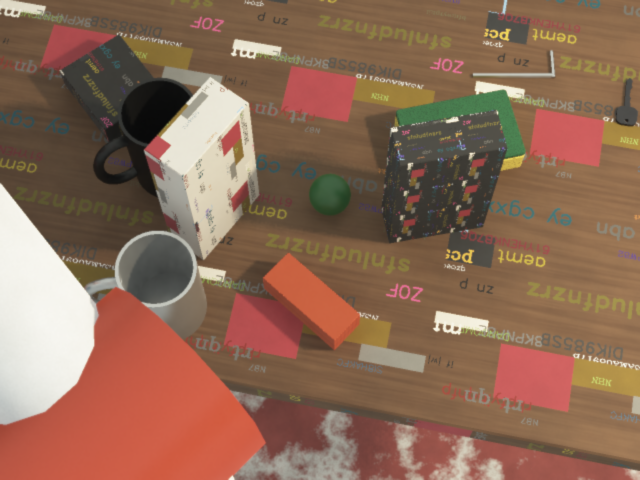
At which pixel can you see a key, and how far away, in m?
(627, 109), 1.194 m

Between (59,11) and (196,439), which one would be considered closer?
(196,439)

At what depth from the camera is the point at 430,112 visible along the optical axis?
116.1 centimetres

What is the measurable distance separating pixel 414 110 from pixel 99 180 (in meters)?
0.31

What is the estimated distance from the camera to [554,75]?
1209mm

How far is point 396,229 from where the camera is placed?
1.11 meters

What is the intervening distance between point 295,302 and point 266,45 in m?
0.29

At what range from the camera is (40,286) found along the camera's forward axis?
554 mm

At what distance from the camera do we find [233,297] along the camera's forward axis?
1.12 m

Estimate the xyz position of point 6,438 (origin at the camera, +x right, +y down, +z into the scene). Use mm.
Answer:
(-141, 89, 539)

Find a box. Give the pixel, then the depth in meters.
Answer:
[205,167], 0.998 meters

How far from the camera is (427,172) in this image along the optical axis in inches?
39.76

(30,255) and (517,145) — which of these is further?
(517,145)

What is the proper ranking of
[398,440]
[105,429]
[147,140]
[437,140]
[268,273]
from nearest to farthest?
[105,429] < [437,140] < [268,273] < [147,140] < [398,440]

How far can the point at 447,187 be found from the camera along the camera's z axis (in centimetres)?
104.6

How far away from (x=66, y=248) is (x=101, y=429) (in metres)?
0.63

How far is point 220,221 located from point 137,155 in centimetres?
9.7

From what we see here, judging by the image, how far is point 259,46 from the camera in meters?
1.23

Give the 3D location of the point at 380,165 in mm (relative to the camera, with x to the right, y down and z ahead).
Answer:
(59, -73, 1175)
